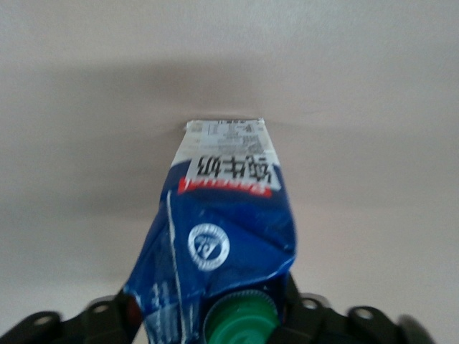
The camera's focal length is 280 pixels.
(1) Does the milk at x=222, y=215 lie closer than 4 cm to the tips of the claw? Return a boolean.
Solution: false
